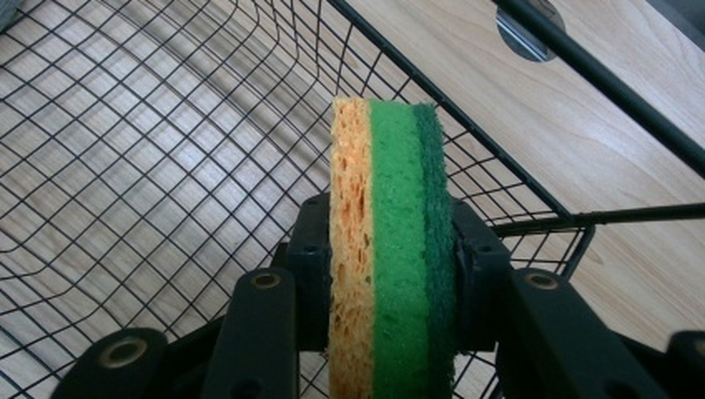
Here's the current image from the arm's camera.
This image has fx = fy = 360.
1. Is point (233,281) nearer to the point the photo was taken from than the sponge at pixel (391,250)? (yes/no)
No
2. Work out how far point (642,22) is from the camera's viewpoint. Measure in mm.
246
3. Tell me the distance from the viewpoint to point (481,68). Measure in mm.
212
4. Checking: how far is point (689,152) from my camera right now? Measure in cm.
6.8
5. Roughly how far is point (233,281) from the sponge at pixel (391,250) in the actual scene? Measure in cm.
10.9
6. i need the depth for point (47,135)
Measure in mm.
156
